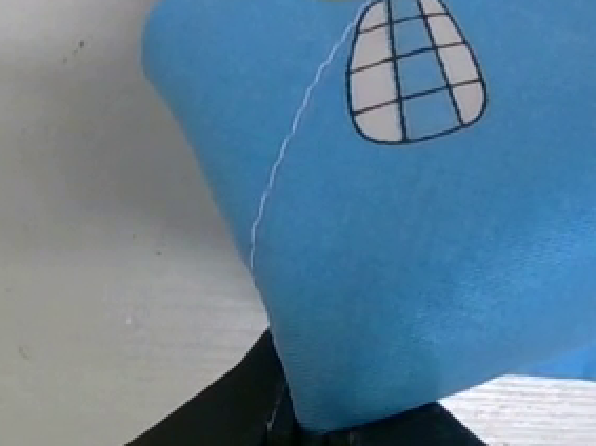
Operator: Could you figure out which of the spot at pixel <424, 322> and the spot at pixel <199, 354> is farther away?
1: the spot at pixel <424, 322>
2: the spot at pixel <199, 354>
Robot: 2
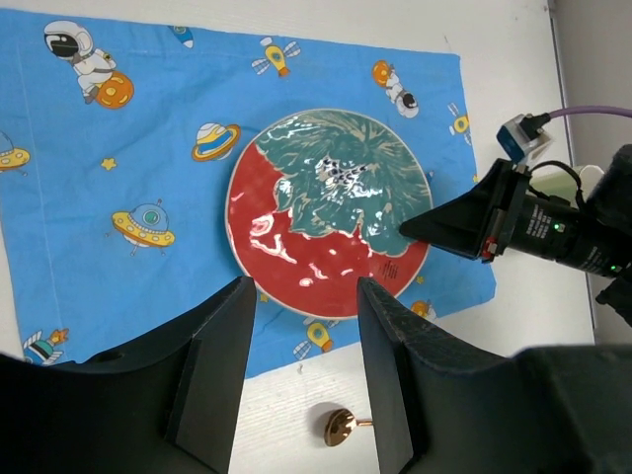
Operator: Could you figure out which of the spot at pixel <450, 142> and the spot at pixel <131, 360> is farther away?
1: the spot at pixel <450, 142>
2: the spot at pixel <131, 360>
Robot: 1
